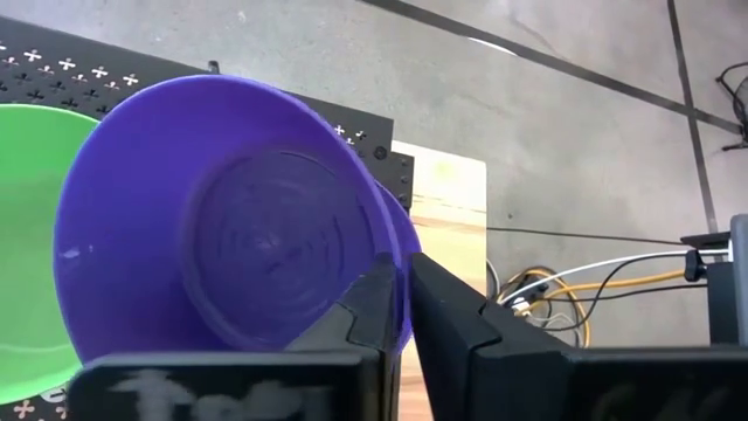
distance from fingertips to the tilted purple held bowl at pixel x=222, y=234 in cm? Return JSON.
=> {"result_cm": 8}
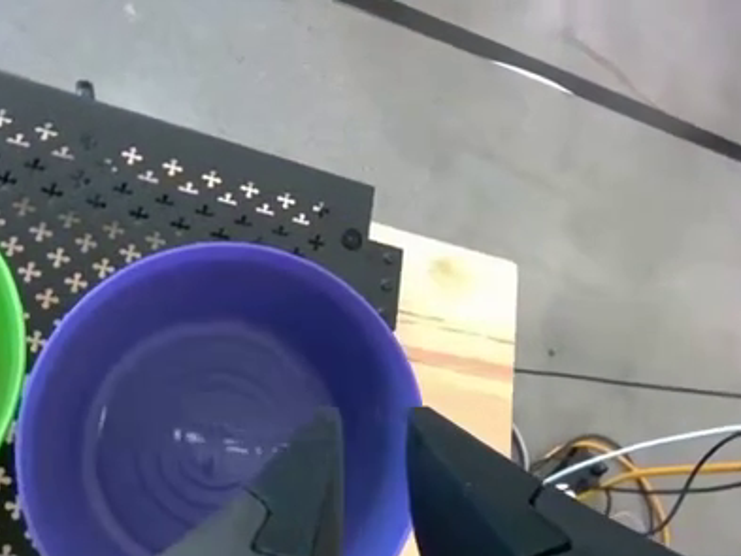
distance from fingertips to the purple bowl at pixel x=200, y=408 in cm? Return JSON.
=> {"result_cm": 13}
